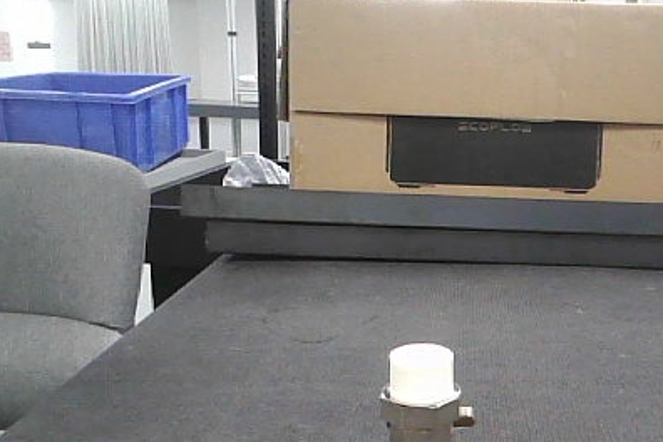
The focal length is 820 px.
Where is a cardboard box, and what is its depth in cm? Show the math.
Pixel: (499, 97)
Edges: (492, 195), (497, 1)
Size in pixels = sqrt((497 - 492)^2 + (195 - 1)^2) = 194 px
True size ≈ 20.6 cm
Distance from the camera = focal length * true size / size in pixels = 820 * 20.6 / 194 = 87.1 cm
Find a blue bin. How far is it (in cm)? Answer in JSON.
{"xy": [131, 118], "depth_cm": 136.4}
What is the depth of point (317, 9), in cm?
85.9
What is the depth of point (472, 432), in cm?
53.8
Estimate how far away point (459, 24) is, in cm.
86.1
